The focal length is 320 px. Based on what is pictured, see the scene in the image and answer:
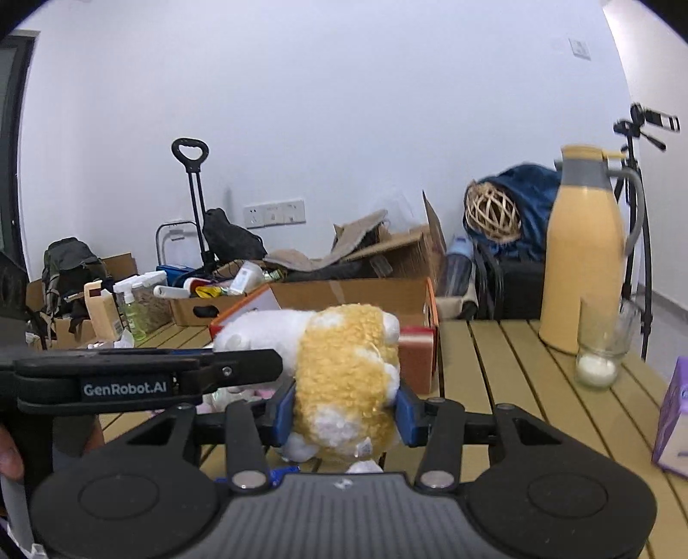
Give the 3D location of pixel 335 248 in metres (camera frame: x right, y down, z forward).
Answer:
(-0.025, -0.155, 0.792)

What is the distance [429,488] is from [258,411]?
0.212 ft

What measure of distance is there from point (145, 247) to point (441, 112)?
145.9 cm

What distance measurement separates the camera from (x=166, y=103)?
109.5 cm

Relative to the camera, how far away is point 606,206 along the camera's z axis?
32.2 cm

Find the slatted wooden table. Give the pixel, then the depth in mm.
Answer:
(508,366), 404 mm

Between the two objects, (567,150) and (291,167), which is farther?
(291,167)

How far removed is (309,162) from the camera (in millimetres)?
1091

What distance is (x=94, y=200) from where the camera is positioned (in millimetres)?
1338

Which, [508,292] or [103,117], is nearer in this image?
[508,292]

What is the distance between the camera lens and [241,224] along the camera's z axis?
1.231 metres

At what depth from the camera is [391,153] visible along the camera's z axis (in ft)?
3.345

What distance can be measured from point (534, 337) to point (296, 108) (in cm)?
110.1

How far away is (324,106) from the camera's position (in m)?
1.004

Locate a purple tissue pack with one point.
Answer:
(673, 413)

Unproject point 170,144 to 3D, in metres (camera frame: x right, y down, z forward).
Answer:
(-0.807, -0.763, 1.165)

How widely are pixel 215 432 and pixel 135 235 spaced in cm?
169.3

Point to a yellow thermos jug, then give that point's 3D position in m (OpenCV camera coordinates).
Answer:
(585,257), at (0.334, -0.074, 0.351)

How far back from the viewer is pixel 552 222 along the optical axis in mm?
404

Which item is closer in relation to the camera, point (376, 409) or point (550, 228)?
point (376, 409)

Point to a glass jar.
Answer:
[600,344]
